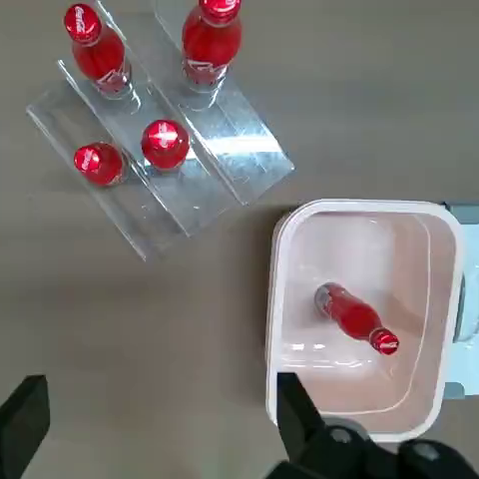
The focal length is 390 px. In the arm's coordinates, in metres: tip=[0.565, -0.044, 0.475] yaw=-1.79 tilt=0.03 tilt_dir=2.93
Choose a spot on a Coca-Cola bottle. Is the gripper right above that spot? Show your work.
Coca-Cola bottle: pixel (354, 317)
Where the gripper would land: (182, 233)
Error right in the picture ≈ 0.232 m
Error up in the picture ≈ -0.101 m
Picture right, in the arm's axes = (cos(yaw), sin(yaw)) = (cos(-1.79), sin(-1.79)) = (-0.217, -0.976)
Picture up, in the arm's axes = (-sin(yaw), cos(yaw)) = (0.976, -0.217)
Move = error right × picture right + error up × picture up = 0.232 × (-0.217, -0.976) + (-0.101) × (0.976, -0.217) = (-0.149, -0.205) m
Target = tip + move = (0.565, -0.044) + (-0.149, -0.205) = (0.416, -0.249) m
Length of the move = √((-0.149)² + (-0.205)²) = 0.253 m
Lined up (within 0.02 m)? 0.253 ≥ 0.02, so no
